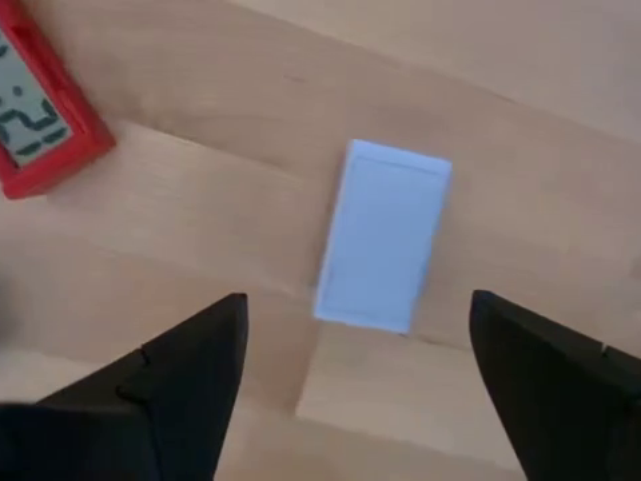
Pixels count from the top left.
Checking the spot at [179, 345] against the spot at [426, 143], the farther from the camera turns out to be the spot at [426, 143].
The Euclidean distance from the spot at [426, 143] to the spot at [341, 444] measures 0.123 meters.
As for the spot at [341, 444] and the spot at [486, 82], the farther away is the spot at [341, 444].
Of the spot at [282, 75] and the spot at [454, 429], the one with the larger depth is the spot at [454, 429].
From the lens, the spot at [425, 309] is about 0.166 meters away.
